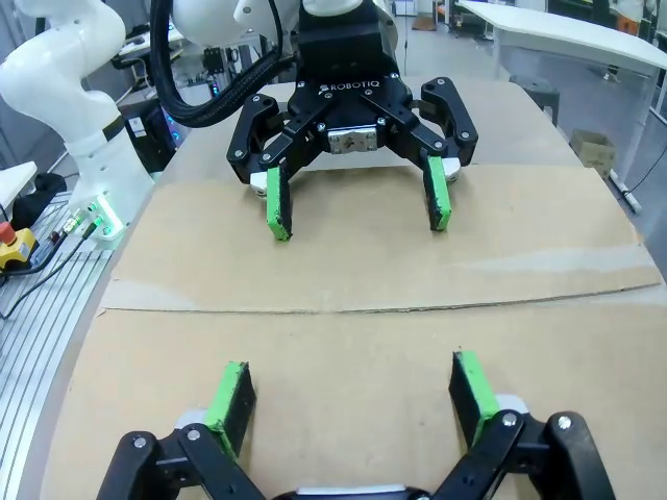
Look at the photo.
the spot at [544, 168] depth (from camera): 235 mm.
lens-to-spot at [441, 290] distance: 167 mm.
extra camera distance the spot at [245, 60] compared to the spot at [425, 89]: 1785 mm.
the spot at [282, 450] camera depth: 125 mm.
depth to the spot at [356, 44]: 212 mm.
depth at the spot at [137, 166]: 590 mm.
